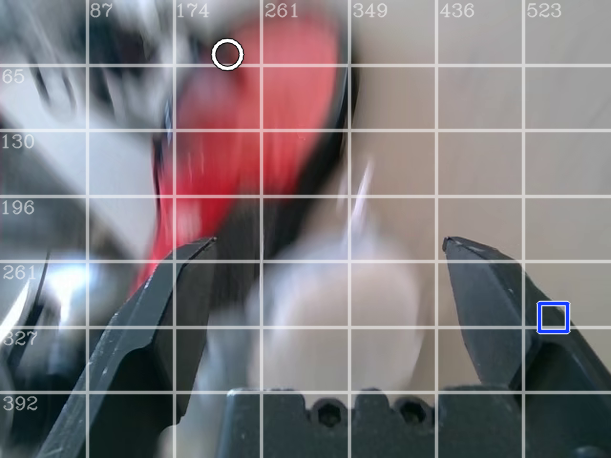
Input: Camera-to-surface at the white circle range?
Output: approximately 31.7 cm
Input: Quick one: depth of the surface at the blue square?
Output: approximately 7.6 cm
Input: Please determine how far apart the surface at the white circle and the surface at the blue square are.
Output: approximately 31.3 cm
